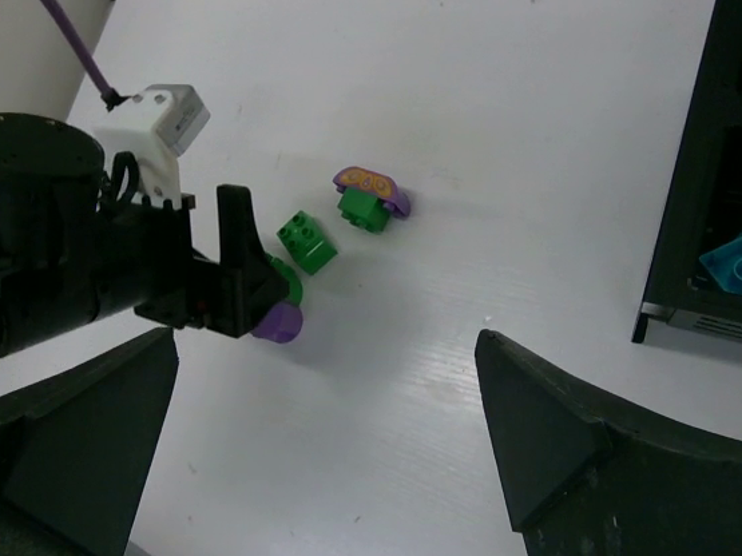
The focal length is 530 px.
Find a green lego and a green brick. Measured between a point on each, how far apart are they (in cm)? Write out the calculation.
Green lego: pixel (301, 237), depth: about 45.3 cm
Green brick: pixel (298, 288), depth: about 45.9 cm
Gap in the image plane: about 4.4 cm
Depth gap = 45.9 - 45.3 = 0.6 cm
Distance = sqrt(gap in the image plane^2 + depth gap^2) = sqrt(4.4^2 + 0.6^2) = 4.4 cm
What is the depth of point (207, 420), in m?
0.47
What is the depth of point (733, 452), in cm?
6.5
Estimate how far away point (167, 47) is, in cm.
64.1
